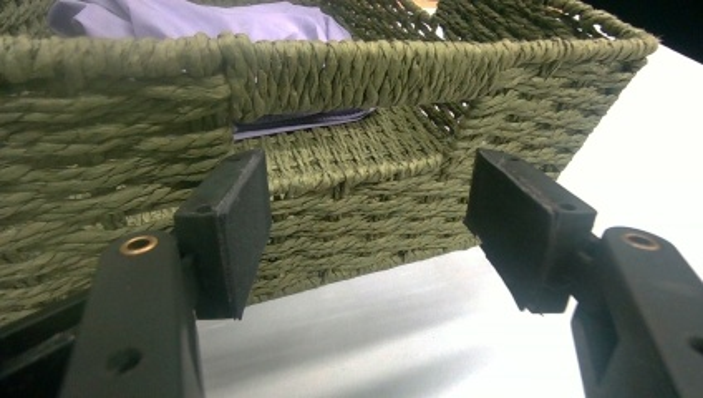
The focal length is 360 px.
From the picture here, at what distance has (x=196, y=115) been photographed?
0.085m

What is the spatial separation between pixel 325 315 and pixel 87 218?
102 millimetres

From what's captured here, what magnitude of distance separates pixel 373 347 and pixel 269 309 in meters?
0.049

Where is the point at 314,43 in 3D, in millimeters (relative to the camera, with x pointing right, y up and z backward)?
(-9, 38, -87)

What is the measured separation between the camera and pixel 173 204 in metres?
0.105

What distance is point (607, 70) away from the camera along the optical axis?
139 millimetres

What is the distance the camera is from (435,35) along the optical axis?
0.850 ft

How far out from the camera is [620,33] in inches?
5.89

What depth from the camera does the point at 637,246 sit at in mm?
70

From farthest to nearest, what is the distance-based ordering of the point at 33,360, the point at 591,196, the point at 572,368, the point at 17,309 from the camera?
1. the point at 591,196
2. the point at 572,368
3. the point at 17,309
4. the point at 33,360

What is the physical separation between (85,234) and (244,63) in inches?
2.66

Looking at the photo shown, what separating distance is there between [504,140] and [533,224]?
0.078m

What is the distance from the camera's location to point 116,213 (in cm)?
9.9

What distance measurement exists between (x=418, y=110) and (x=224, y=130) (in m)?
0.226

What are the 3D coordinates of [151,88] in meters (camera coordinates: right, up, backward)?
(-0.043, 0.024, -0.077)

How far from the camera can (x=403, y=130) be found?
27.4 cm

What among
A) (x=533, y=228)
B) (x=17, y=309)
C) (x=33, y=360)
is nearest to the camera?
(x=33, y=360)

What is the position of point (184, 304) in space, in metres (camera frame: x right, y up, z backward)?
(-0.028, -0.018, -0.061)

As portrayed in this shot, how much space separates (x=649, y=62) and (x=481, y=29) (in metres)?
0.486

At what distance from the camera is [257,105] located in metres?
0.089

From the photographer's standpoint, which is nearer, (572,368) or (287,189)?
(287,189)

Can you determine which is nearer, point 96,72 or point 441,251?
point 96,72
